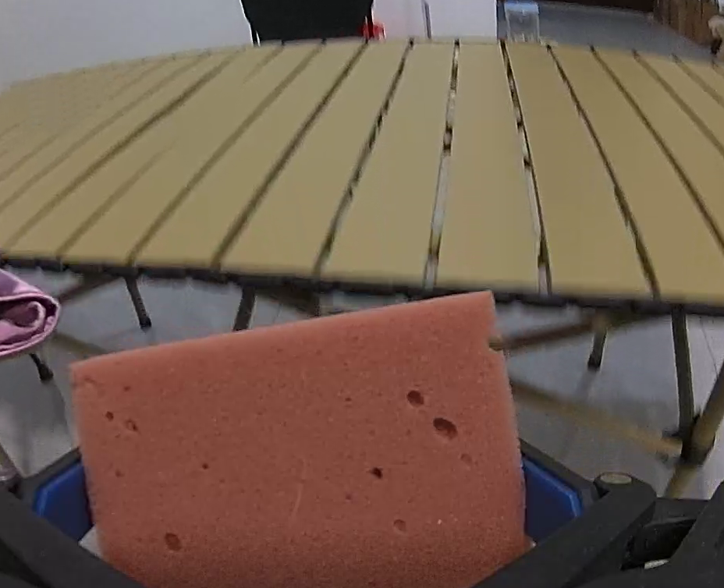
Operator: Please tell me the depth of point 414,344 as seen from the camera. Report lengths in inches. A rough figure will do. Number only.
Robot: 5
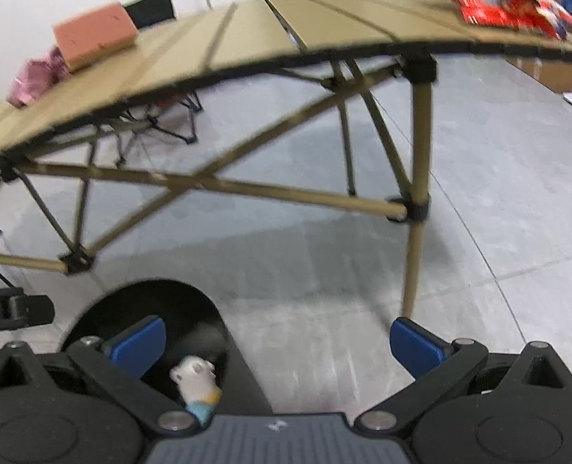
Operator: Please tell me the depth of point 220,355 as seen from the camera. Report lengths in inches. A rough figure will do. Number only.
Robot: 19
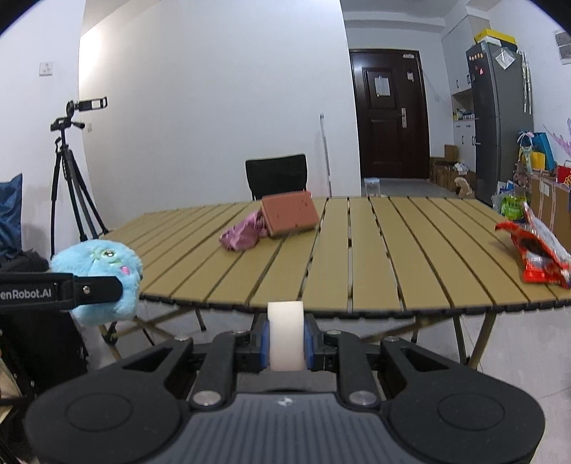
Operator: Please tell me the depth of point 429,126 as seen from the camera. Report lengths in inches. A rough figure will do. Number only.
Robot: 131
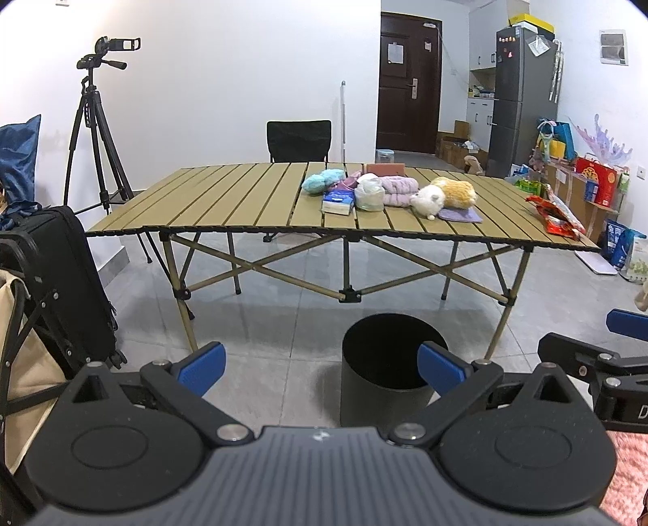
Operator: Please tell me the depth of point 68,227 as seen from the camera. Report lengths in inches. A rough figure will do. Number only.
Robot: 23
